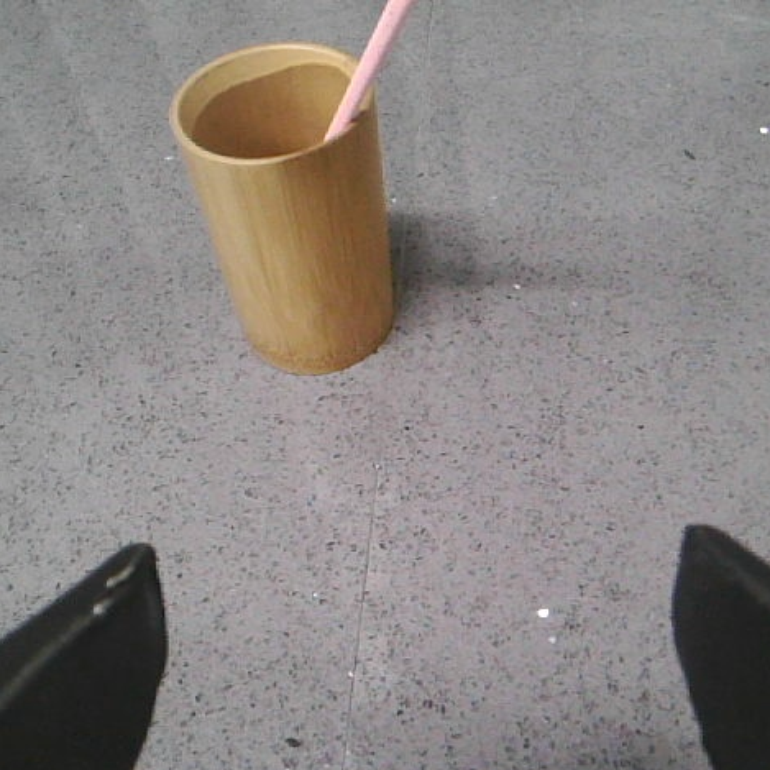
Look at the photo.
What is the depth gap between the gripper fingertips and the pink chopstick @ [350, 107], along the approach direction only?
Roughly 22 cm.

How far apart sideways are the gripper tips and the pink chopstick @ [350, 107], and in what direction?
It comes to 3 cm to the left.

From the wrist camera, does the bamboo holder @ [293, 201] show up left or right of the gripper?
Hmm, left.

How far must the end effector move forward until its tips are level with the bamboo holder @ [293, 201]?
22 cm more.

